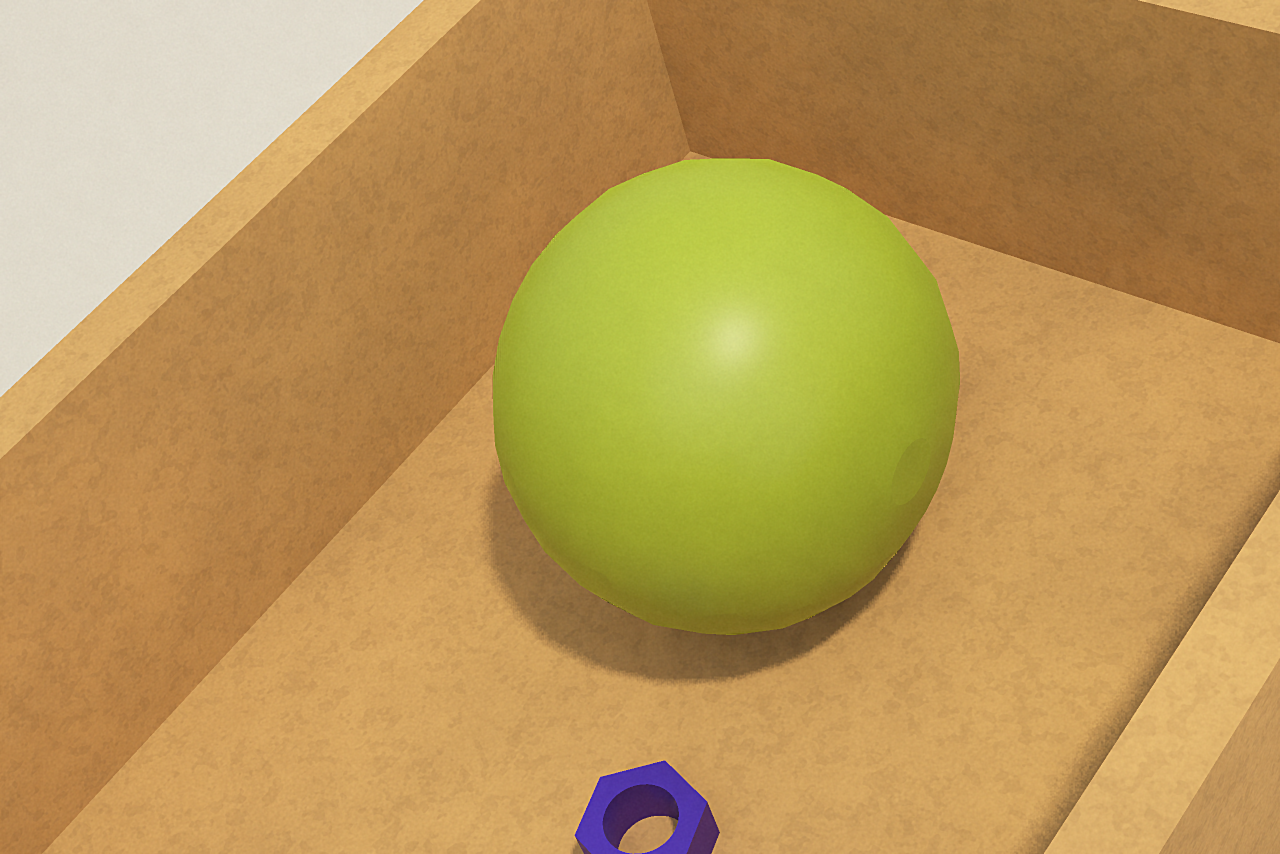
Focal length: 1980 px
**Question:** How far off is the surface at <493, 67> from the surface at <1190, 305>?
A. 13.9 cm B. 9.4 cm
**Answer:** A

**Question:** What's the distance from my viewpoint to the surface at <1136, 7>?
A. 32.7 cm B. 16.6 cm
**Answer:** A

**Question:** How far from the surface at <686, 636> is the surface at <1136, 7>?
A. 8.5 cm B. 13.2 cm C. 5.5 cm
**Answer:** B

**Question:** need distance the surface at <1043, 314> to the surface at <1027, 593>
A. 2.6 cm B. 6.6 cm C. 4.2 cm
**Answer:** B

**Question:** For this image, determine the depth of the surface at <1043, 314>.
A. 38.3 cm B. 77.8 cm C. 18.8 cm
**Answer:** A

